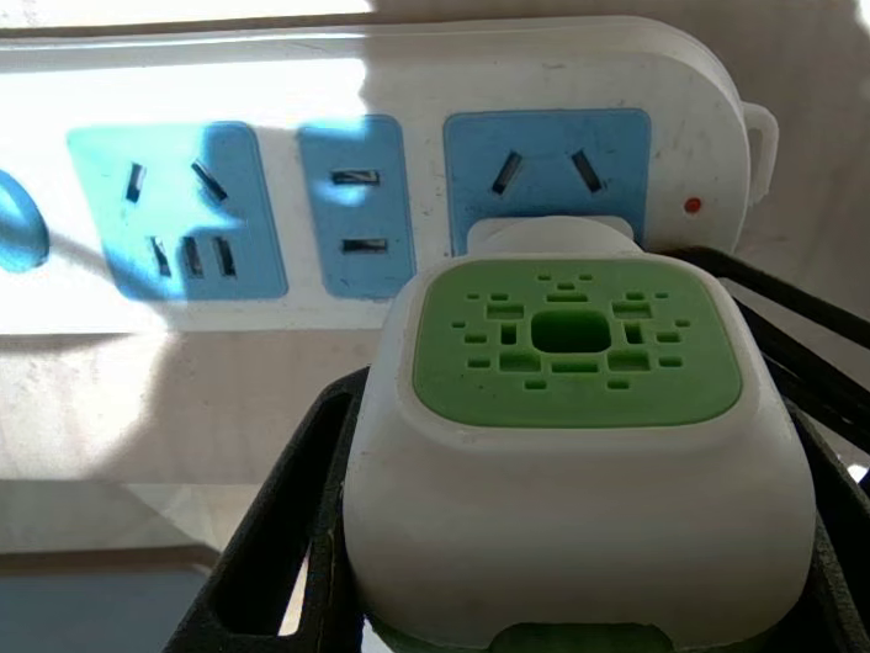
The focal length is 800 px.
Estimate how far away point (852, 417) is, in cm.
15.2
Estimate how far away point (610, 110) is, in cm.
14.8
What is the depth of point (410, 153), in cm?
15.5
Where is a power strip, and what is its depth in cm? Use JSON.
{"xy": [206, 181], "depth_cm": 16.2}
